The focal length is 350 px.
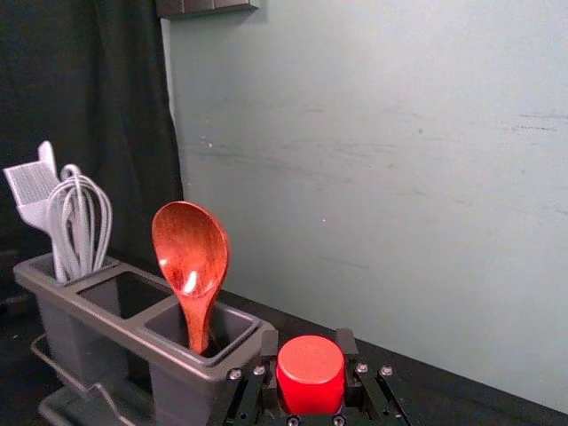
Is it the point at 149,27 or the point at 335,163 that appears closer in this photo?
the point at 335,163

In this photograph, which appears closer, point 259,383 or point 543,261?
point 259,383

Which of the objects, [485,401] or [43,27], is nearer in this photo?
[485,401]

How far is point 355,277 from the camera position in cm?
78.9

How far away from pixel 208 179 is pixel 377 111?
47.3cm

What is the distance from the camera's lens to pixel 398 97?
637 mm

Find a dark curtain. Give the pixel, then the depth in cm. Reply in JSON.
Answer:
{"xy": [81, 98], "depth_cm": 77.5}

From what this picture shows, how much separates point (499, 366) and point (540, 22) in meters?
0.615

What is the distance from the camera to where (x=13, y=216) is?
75.7 centimetres

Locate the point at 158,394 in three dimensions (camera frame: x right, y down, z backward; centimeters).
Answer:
(-8.2, 12.0, -22.9)

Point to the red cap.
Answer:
[311, 371]

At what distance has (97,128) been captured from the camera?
2.703 ft

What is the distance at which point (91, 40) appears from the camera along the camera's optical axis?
30.06 inches

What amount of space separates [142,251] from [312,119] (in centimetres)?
60.9

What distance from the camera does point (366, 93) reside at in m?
0.663

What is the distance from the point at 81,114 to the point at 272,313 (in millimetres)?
635

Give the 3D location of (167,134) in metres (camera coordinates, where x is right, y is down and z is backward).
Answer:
(-0.299, -0.205, -0.899)

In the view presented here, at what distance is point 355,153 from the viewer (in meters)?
0.708

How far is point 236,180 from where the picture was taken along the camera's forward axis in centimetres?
88.1
